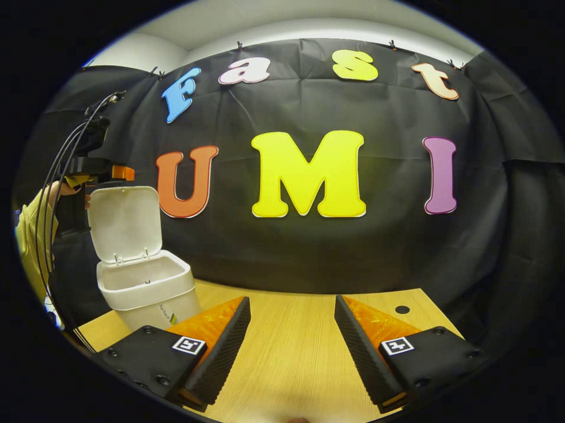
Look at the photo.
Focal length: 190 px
does the white desktop bin at (148,291) sit further than 14 cm away from the lens
Yes.
Please tell me the depth of the bare wooden table at (292,358) as seen from the camera. In cm, please. Reply in plain English.
In this image, the depth of the bare wooden table at (292,358) is roughly 32.4 cm.
The spot at (389,259) is how far from the camera? In cm, please. Reply in plain English.
The camera is separated from the spot at (389,259) by 54.6 cm.
